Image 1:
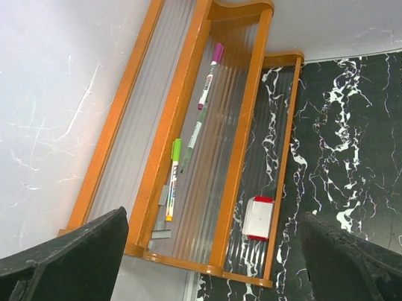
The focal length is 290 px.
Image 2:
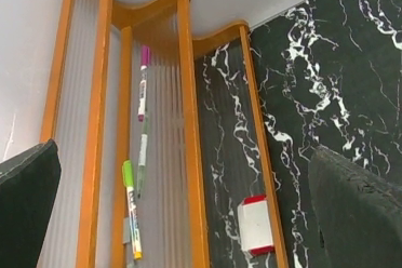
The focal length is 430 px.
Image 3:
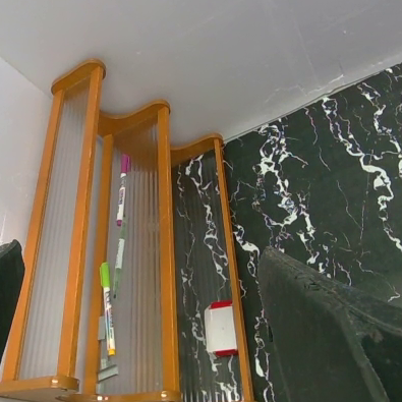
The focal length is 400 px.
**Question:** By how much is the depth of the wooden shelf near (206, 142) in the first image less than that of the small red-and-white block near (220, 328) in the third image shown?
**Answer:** 11.7 cm

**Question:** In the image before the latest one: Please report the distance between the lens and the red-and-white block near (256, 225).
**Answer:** 59.7 cm

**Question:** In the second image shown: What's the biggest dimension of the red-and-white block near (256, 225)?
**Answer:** 7.9 cm

